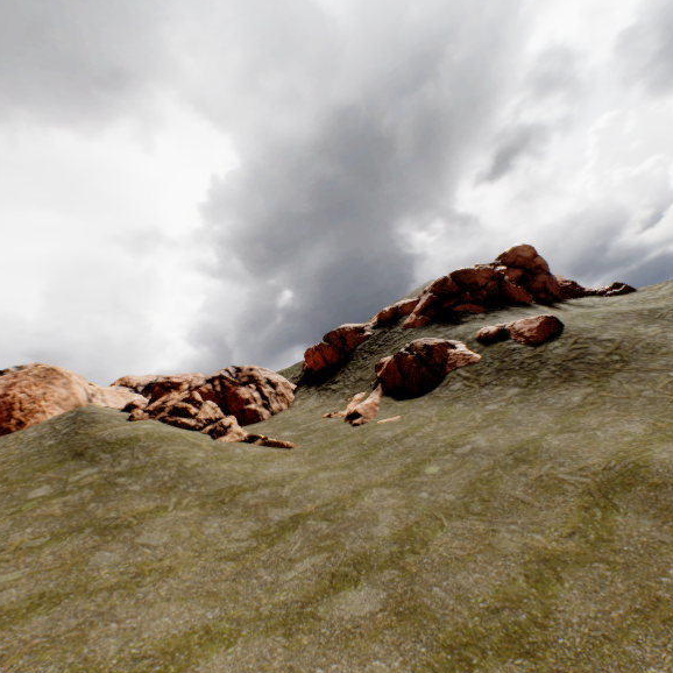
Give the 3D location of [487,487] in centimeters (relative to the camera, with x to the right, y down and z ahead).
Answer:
(484, 487, 1199)

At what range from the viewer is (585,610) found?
709 centimetres

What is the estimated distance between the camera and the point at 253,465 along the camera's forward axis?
17.2m

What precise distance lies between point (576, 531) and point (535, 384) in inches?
453

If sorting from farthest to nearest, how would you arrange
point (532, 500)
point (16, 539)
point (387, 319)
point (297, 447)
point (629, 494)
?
point (387, 319), point (297, 447), point (16, 539), point (532, 500), point (629, 494)

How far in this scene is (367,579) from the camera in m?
8.98

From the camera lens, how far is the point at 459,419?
61.4 ft

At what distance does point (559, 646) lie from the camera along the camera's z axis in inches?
257

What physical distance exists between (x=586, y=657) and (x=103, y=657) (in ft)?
28.9

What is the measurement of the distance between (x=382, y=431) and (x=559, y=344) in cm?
1134

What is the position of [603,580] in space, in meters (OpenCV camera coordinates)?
(5.46, 5.00, 7.64)

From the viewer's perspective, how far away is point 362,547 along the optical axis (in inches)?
402

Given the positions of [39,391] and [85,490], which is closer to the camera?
[85,490]

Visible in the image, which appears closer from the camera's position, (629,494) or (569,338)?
(629,494)

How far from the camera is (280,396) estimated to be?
1325 inches

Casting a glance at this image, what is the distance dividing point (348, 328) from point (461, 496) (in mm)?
28197

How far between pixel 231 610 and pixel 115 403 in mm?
52512

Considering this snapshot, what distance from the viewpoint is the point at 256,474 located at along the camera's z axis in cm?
1588

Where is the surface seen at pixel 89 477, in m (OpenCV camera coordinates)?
(-10.31, 5.93, 15.31)

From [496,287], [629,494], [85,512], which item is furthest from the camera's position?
[496,287]

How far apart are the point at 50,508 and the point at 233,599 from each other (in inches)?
359

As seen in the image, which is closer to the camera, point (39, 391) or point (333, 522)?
point (333, 522)

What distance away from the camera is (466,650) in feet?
22.4
